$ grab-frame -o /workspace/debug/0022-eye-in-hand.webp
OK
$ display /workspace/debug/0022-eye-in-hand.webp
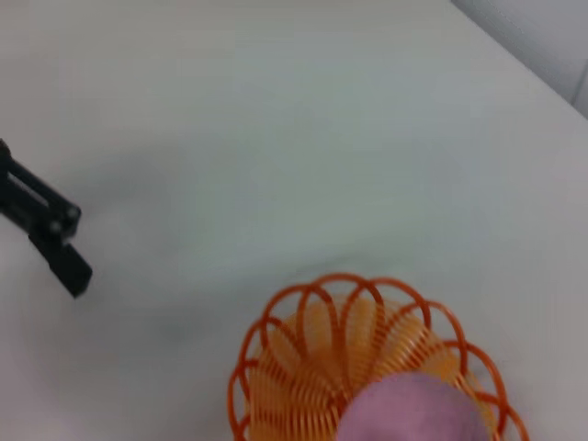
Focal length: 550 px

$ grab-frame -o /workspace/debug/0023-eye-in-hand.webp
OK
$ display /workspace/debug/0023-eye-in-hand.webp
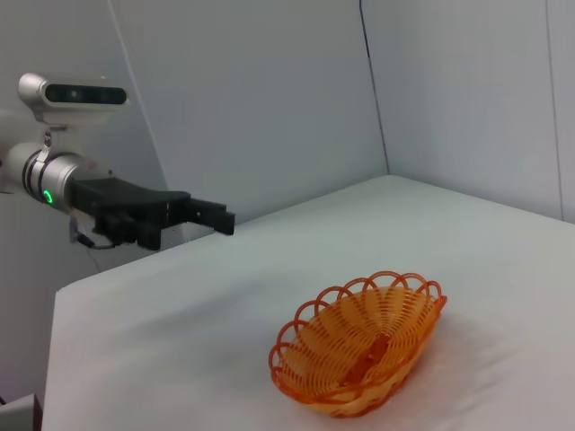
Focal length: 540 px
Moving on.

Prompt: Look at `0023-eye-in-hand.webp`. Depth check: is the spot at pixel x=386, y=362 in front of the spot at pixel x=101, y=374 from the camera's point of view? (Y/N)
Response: Y

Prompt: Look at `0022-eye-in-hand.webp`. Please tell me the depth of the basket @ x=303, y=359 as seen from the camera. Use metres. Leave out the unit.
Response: 0.299

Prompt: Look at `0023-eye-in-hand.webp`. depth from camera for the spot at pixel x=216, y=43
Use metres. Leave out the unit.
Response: 0.864

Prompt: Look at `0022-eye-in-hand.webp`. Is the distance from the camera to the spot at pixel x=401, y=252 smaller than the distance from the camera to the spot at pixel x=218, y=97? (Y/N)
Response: Y

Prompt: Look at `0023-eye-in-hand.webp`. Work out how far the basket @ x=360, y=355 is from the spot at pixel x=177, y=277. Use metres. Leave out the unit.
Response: 0.370

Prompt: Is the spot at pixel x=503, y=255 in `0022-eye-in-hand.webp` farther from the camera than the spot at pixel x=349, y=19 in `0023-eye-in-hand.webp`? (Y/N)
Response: N

